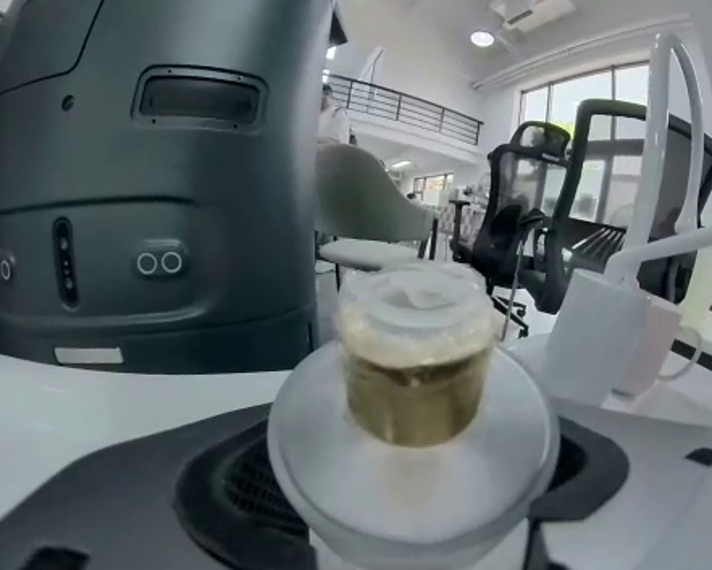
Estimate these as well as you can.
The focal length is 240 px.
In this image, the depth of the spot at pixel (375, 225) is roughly sixty-eight centimetres.
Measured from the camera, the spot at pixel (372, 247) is seventy-six centimetres away.
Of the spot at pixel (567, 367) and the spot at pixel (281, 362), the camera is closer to the spot at pixel (567, 367).
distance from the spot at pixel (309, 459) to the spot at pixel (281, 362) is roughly twenty-five centimetres
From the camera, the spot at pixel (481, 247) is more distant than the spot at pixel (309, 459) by ninety-nine centimetres.
